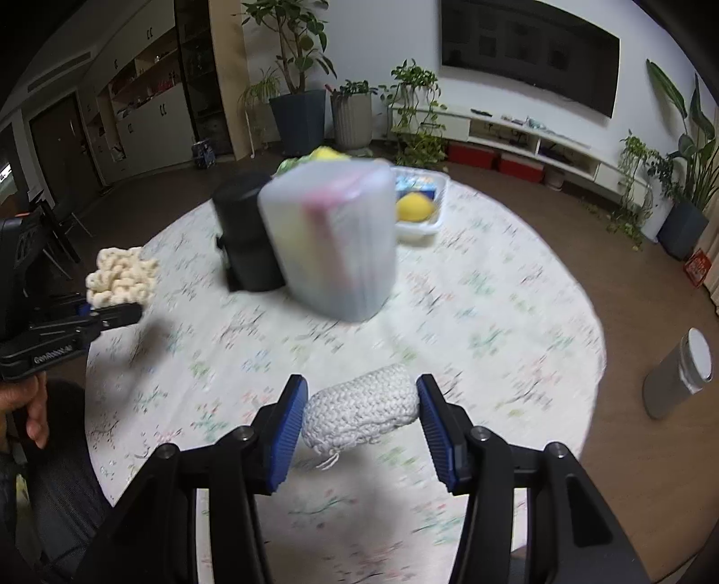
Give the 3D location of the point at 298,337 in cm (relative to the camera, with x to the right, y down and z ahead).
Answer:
(-5.8, 2.3, 25.3)

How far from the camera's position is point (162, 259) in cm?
35.4

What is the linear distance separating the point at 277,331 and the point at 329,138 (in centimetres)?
228.7

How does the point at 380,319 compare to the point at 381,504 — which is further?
the point at 380,319

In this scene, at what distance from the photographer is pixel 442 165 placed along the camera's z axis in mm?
1617

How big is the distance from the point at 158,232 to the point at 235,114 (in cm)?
129.2

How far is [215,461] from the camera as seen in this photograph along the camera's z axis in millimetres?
62

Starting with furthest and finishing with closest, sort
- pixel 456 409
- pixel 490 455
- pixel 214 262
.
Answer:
1. pixel 214 262
2. pixel 456 409
3. pixel 490 455

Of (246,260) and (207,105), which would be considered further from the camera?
(207,105)

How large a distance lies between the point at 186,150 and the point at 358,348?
310.6cm

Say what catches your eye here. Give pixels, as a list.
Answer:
- silver bin (679, 378)

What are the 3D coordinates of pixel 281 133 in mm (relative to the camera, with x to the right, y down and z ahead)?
(-598, -1356, 1708)

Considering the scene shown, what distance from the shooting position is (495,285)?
284mm

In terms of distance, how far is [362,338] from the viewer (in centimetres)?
24.9

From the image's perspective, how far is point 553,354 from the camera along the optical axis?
22.1 centimetres

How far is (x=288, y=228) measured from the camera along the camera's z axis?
0.210 metres

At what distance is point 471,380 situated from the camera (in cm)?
21.5

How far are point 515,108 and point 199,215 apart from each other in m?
2.101
